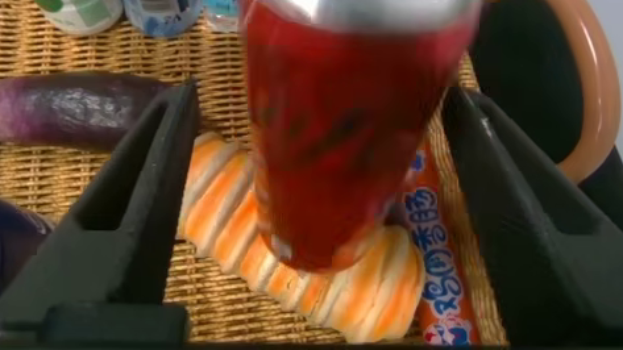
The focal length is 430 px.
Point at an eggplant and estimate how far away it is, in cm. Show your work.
Position in the image: (74, 108)
Edge pixels: (35, 145), (40, 76)
Apparent size = sqrt((40 - 35)**2 + (145 - 76)**2) = 69 px
Physical size ~ 3.7 cm
Distance from the camera = focal length * physical size / apparent size = 430 * 3.7 / 69 = 23.1 cm
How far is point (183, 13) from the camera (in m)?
0.270
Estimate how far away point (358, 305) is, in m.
0.199
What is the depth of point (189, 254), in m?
0.238
